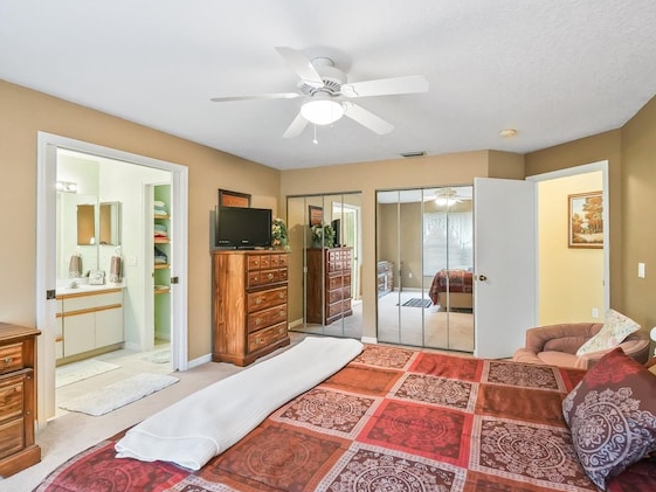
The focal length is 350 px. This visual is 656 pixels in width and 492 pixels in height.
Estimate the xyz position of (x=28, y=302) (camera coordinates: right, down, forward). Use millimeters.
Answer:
(-2154, 407, 2577)

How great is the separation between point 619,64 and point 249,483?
2969mm

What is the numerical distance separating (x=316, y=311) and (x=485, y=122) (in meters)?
3.59

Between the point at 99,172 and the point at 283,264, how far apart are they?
9.29ft

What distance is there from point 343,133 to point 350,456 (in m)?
3.05

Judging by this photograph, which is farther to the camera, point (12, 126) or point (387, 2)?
point (12, 126)

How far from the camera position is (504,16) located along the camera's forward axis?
1690 millimetres

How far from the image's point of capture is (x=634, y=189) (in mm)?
2932

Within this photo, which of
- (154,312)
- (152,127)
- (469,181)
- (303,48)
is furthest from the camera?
(154,312)

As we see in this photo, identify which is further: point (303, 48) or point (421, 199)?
point (421, 199)

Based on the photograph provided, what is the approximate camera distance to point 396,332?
15.9ft

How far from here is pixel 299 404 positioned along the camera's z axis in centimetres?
165

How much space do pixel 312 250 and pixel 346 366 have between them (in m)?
3.38

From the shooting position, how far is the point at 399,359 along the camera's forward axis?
90.5 inches

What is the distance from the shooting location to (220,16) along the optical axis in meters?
1.74

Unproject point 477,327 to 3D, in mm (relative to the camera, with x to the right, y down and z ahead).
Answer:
(1759, 961, 4006)

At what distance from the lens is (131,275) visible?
4.63 metres

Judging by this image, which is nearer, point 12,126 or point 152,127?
point 12,126

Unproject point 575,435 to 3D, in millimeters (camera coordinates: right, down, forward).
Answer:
(904, 691, 1228)

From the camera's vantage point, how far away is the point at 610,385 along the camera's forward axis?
129 centimetres

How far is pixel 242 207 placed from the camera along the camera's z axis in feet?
14.6

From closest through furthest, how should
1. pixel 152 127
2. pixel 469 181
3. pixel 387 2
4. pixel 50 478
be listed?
pixel 50 478, pixel 387 2, pixel 152 127, pixel 469 181

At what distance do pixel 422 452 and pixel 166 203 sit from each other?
15.4 ft
